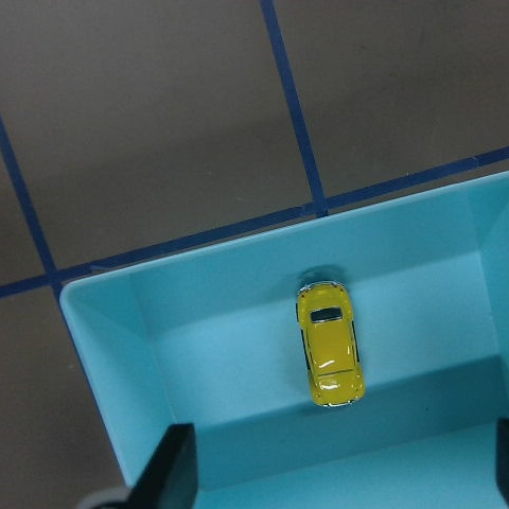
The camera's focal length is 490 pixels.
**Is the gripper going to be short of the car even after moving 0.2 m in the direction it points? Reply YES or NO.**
YES.

